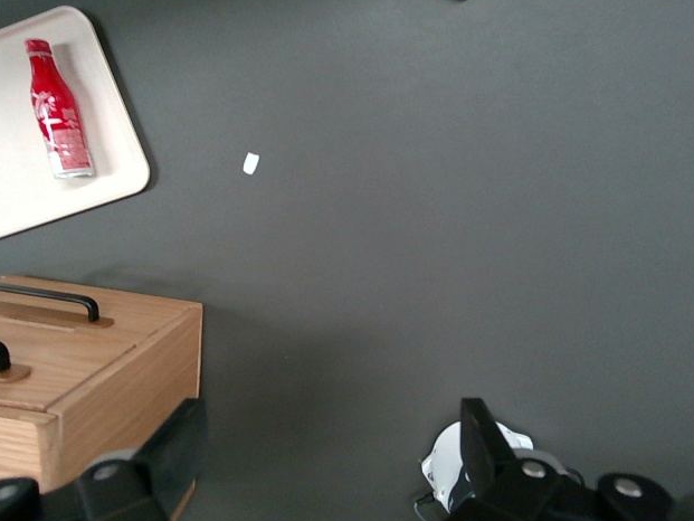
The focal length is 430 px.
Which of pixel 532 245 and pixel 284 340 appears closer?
pixel 532 245

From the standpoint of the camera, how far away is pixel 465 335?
0.669 m

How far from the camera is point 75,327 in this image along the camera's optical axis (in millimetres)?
549

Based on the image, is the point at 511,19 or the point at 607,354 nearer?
the point at 511,19

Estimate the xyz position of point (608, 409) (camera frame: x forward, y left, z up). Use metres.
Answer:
(0.677, -0.419, -0.240)

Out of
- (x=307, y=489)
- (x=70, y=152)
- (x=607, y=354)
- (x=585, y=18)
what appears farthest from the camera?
(x=307, y=489)

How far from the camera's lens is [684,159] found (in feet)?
1.912

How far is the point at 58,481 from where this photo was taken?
1.327 ft

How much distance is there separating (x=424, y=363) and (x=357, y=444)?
18.5 centimetres

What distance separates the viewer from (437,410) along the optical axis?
0.701 meters

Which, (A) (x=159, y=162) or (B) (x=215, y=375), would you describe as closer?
(A) (x=159, y=162)

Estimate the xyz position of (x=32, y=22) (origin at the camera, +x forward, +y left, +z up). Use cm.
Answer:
(62.0, 44.9, 34.0)

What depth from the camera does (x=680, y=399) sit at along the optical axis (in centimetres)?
66.3

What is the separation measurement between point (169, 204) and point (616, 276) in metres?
0.682

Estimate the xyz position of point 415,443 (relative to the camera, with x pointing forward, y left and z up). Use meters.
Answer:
(0.718, -0.114, -0.306)

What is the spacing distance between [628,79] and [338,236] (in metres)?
0.453

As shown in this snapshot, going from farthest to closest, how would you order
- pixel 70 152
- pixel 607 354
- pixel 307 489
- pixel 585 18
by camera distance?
pixel 307 489
pixel 607 354
pixel 70 152
pixel 585 18

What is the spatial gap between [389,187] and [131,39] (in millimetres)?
425

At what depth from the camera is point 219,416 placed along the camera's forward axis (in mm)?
736

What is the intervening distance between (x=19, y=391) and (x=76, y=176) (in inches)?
13.73

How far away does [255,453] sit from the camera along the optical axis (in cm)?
74.7

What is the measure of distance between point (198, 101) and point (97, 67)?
155mm

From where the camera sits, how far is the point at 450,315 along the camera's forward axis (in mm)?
664
